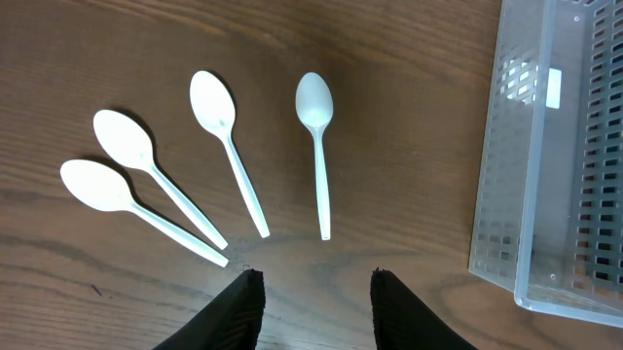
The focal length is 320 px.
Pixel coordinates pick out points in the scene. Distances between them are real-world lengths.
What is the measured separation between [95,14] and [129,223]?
213 mm

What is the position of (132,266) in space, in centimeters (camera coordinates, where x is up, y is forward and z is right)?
(-8.4, 28.9, -16.7)

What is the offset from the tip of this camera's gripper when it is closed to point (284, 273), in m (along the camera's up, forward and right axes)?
(-0.060, 0.205, -0.027)

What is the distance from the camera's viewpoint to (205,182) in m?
0.303

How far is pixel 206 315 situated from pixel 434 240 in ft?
0.953

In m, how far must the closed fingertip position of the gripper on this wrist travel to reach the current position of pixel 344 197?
0.220

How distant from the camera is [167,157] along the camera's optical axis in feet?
0.994

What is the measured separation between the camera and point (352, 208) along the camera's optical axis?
313 mm

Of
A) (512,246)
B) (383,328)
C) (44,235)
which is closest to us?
(383,328)

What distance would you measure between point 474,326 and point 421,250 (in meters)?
0.091

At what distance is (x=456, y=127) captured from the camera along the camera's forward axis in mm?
333

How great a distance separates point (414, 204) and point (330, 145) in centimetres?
10.3

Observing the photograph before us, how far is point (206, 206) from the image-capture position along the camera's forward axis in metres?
0.301

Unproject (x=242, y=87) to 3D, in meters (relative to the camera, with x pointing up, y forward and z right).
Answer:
(0.088, 0.317, -0.072)

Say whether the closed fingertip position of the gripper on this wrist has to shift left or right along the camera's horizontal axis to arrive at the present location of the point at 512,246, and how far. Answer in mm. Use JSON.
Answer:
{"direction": "right", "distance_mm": 161}

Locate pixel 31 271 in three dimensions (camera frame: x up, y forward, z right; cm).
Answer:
(-8.7, 28.1, -25.4)

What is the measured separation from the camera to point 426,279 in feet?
1.020

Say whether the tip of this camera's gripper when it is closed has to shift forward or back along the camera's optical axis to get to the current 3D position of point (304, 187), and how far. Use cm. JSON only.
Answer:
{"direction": "forward", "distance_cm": 21.6}

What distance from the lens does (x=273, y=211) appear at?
30.6 centimetres

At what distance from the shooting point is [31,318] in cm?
27.7

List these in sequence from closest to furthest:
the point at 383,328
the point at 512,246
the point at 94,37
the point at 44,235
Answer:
the point at 383,328, the point at 512,246, the point at 44,235, the point at 94,37

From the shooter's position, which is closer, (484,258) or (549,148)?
(484,258)

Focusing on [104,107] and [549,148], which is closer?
[104,107]

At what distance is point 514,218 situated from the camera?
259mm

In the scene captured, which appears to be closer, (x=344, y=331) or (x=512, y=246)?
(x=512, y=246)

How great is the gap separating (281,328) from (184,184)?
0.164 metres

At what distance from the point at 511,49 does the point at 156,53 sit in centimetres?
35.6
